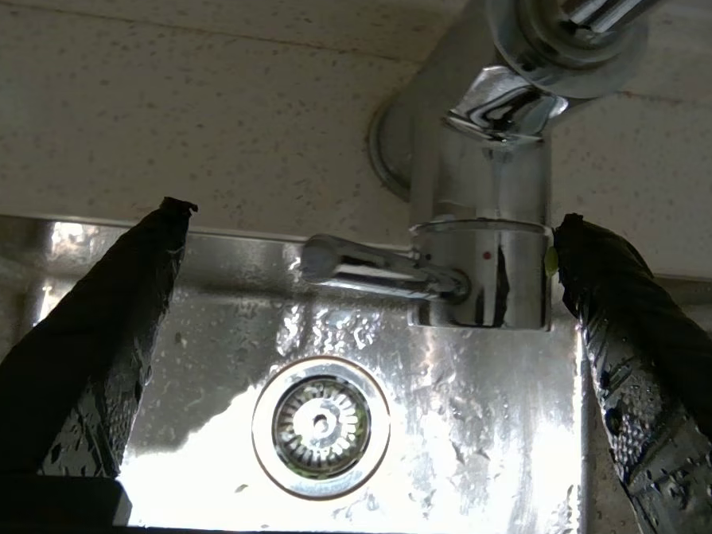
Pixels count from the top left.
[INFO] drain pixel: <320, 426>
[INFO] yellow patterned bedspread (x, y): not in view
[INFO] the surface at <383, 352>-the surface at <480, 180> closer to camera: the surface at <480, 180>
